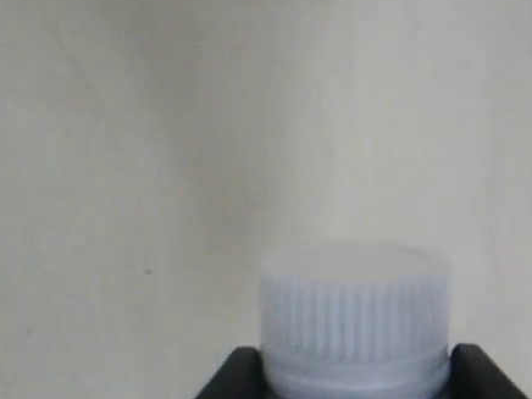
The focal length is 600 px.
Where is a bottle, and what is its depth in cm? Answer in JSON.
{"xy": [354, 310], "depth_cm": 10.0}
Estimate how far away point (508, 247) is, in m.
0.200
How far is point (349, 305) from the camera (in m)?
0.100
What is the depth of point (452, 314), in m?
0.192
